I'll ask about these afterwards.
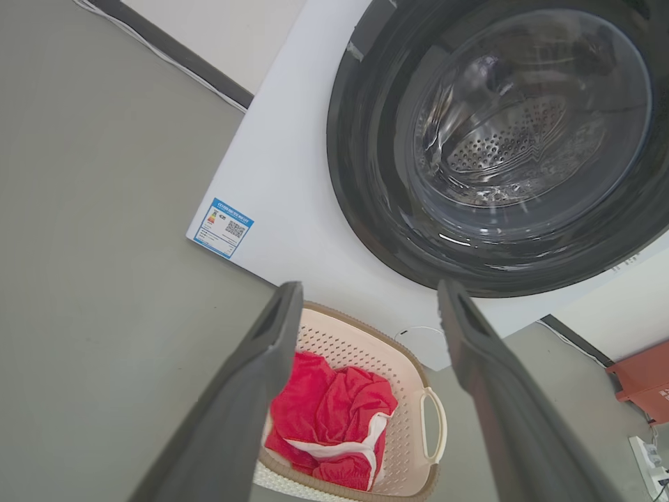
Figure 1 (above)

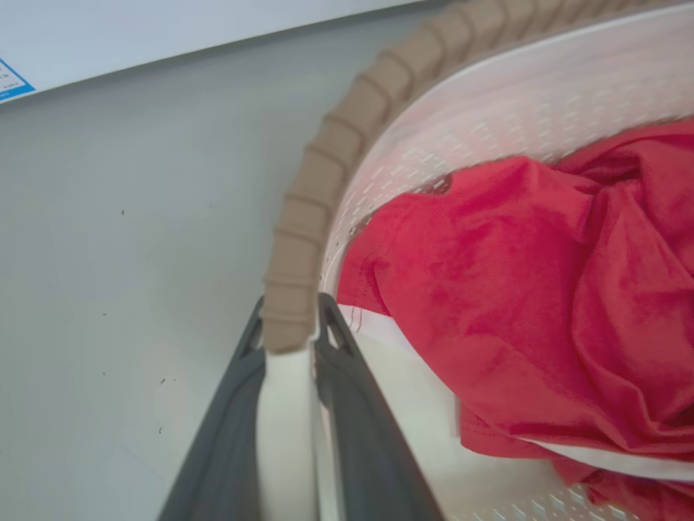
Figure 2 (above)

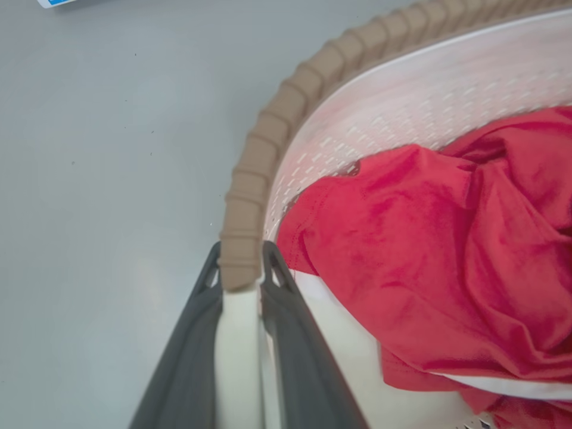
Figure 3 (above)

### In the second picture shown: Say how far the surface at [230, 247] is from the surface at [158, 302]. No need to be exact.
about 2 inches

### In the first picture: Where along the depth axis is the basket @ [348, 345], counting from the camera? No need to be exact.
about 20 inches

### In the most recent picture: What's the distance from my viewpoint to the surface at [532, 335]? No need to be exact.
about 7 inches

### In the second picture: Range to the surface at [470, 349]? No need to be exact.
about 8 inches

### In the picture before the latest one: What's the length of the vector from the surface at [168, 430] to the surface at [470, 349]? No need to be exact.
about 7 inches

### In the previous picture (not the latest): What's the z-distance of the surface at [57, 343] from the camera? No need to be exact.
about 7 inches

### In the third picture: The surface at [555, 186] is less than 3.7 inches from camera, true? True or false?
false

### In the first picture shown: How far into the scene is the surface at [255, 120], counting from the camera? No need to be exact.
about 17 inches

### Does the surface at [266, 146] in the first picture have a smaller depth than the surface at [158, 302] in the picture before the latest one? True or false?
false

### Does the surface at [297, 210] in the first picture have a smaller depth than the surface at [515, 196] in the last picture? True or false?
false

